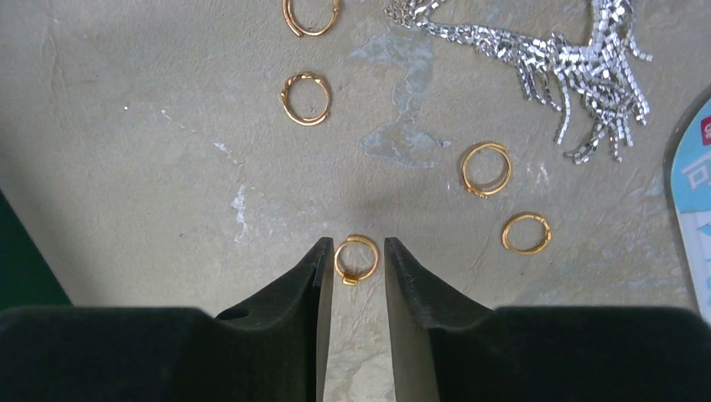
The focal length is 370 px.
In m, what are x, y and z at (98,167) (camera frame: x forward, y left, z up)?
(0.171, 0.125, 0.019)

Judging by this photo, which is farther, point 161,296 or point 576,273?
point 161,296

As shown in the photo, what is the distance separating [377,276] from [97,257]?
148 mm

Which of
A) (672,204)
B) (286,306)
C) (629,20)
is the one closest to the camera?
(286,306)

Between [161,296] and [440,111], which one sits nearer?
[440,111]

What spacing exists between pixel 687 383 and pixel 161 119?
0.598 ft

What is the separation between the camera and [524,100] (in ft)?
0.480

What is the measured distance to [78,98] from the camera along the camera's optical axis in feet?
0.522

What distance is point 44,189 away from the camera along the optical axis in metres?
0.177

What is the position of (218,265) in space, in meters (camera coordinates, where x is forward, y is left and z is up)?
(0.186, 0.074, -0.030)

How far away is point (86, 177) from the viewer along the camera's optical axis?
6.82 inches

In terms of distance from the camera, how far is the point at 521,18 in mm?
135

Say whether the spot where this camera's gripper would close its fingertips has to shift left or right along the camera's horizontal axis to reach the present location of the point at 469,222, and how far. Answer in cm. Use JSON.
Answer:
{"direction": "right", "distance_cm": 5.1}

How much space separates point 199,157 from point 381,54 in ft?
0.304

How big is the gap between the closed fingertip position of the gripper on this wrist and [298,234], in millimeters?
40

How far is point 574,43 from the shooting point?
13.7 cm

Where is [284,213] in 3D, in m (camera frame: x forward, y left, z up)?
(0.173, 0.037, -0.003)

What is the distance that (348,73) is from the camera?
14.7 centimetres

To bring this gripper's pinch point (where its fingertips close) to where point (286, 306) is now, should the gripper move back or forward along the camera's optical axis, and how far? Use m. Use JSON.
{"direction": "back", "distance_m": 0.072}

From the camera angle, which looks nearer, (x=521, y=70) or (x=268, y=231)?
(x=521, y=70)

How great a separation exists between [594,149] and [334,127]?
0.357ft

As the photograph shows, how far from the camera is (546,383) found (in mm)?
30

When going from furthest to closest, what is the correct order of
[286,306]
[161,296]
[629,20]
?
[161,296] → [629,20] → [286,306]

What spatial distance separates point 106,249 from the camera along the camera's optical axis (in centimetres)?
18.8

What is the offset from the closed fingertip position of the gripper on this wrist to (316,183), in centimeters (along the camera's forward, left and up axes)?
(1.6, 1.9, 2.6)

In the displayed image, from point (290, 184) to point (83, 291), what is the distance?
13.7cm

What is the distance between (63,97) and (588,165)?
23.1cm
